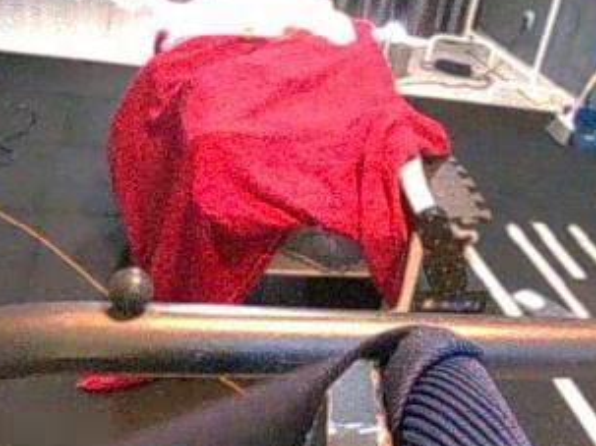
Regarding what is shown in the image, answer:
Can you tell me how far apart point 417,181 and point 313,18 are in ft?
1.637

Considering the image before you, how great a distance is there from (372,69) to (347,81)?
81 millimetres

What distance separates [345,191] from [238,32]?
0.475m

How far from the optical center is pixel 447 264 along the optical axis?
1.211 m

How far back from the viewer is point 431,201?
1.211m

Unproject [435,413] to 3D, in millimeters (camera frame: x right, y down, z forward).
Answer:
(14, 19, 79)

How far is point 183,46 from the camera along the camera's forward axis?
1498 millimetres

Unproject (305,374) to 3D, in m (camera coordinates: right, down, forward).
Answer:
(0.001, 0.020, 0.104)

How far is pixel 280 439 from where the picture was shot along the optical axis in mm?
96

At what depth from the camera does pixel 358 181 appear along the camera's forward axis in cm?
123.4

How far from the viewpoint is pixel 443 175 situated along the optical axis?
4.532ft

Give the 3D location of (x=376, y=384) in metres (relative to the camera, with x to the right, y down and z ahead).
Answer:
(0.009, 0.018, 0.088)

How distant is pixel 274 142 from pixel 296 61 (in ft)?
0.914

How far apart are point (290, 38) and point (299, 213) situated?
483 mm

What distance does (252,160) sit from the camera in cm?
116.7

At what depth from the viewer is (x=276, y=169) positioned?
118.1 centimetres

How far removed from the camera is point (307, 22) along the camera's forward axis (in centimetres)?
156.1
